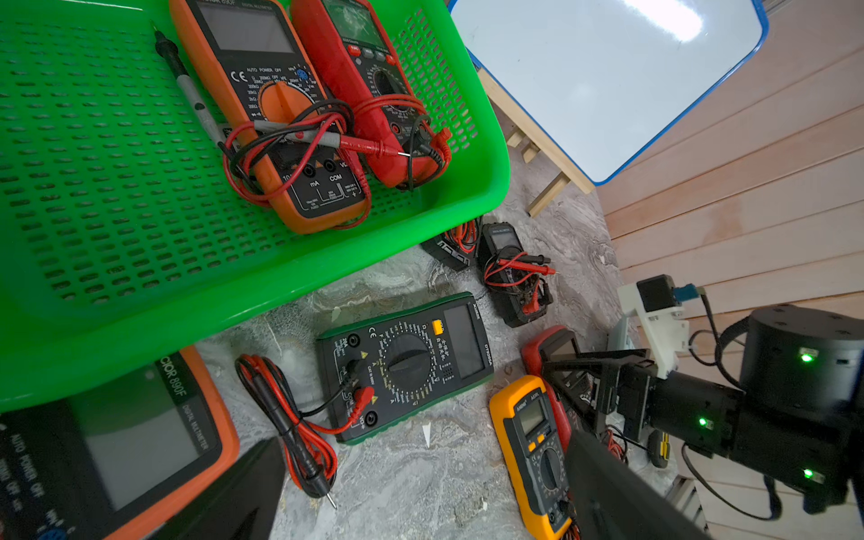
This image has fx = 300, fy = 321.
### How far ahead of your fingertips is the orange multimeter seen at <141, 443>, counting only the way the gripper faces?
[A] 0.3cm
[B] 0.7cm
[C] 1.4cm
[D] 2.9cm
[D] 2.9cm

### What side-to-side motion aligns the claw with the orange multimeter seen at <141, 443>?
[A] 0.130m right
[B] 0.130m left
[B] 0.130m left

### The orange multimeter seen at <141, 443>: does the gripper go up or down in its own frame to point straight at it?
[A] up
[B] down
[B] down

